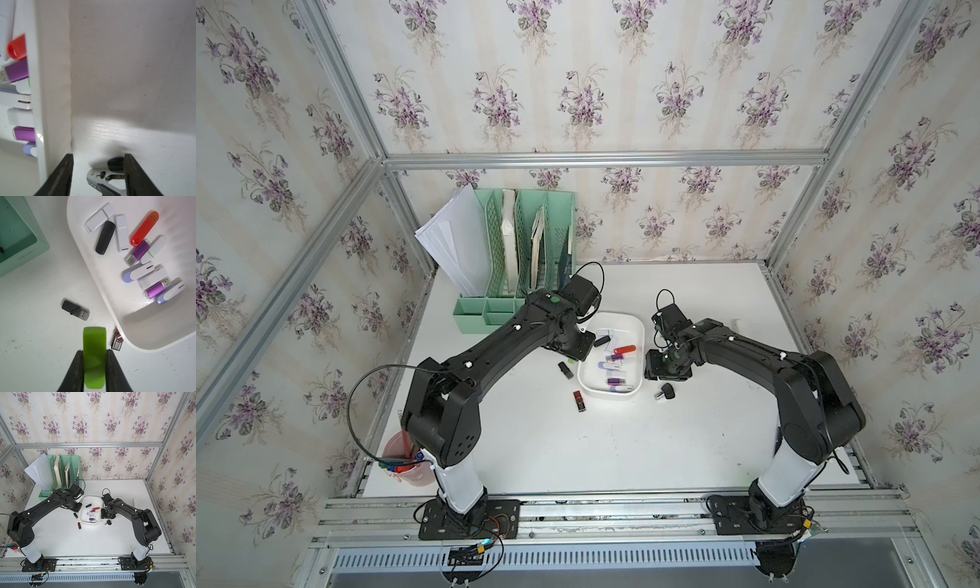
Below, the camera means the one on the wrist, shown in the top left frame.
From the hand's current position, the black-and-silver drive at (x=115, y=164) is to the right.
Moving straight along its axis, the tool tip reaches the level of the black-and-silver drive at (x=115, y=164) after 0.021 m.
